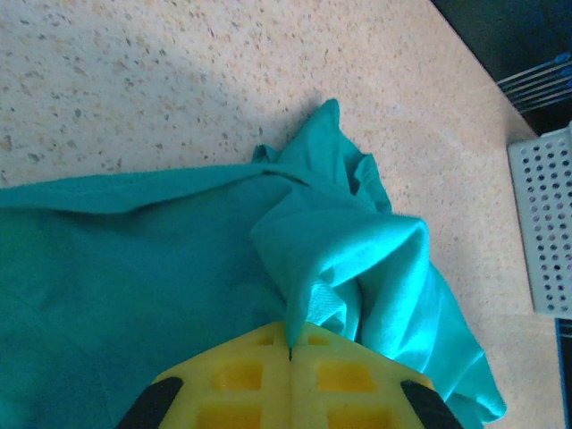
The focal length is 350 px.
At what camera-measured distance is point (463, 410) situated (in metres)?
0.20

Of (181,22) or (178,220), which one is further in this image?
(181,22)

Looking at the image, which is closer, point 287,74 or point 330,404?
point 330,404

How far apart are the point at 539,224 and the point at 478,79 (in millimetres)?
233

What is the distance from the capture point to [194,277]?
0.15 meters

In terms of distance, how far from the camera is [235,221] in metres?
0.17

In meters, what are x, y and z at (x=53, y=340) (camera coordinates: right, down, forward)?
(-0.084, 0.046, 0.124)

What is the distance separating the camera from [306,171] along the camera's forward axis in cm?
20.0

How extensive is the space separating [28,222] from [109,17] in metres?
0.10

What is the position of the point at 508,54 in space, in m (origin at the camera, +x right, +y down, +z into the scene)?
(0.320, -0.228, 0.494)

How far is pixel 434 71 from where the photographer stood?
0.40m

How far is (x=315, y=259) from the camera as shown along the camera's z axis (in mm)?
92

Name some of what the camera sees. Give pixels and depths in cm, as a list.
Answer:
- t-shirt (133, 259): 14.4 cm

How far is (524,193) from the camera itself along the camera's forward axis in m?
0.53

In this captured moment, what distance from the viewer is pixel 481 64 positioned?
0.52 meters

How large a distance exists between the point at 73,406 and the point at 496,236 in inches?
19.54

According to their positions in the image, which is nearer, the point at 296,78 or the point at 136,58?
the point at 136,58
